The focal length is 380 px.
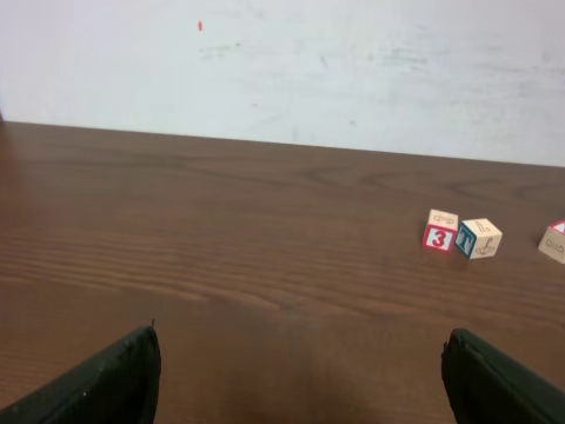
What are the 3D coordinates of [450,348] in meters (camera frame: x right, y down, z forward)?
(0.041, 0.033, 0.090)

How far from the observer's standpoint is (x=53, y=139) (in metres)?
0.610

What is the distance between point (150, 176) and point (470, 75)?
459 mm

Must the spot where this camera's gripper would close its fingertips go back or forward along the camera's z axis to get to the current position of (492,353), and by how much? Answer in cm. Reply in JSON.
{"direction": "back", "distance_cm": 2.0}

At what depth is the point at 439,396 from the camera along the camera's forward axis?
25.5 centimetres

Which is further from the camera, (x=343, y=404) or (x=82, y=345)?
(x=82, y=345)

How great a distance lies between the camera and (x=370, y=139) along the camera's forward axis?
0.584m

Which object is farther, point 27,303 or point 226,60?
point 226,60

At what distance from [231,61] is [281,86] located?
0.080 meters

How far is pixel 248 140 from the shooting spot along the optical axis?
61.7 cm

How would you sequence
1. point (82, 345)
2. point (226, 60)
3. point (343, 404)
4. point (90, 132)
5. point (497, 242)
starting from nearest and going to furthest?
point (343, 404)
point (82, 345)
point (497, 242)
point (226, 60)
point (90, 132)

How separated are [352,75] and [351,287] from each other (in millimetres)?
328

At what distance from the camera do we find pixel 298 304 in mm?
326

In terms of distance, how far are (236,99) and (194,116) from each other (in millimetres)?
74

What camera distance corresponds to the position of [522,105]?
1.731 ft

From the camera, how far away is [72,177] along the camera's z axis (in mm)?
509

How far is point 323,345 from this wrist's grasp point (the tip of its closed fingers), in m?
0.209

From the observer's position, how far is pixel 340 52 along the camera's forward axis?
52.3cm

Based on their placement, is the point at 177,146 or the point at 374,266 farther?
the point at 177,146

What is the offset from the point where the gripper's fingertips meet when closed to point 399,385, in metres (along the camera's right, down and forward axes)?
(0.078, 0.088, 0.167)

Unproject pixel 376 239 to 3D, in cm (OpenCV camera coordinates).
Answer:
(10.0, 3.0, 40.4)

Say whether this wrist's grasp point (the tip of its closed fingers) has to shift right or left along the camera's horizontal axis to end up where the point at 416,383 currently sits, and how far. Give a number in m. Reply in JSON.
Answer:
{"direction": "right", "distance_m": 0.090}

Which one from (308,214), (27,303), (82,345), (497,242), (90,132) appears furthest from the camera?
(90,132)

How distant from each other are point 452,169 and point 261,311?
0.384 metres

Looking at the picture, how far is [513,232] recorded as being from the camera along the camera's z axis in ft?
1.375

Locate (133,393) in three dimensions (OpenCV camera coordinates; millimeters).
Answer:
(-32, 39, 83)

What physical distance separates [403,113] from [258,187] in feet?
0.809
